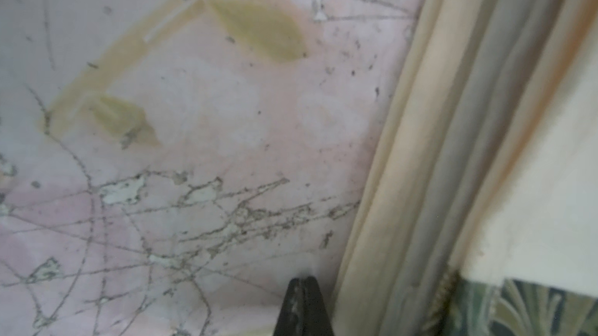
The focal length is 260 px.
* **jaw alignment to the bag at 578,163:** 7 centimeters right, 5 centimeters up
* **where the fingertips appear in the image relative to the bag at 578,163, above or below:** below
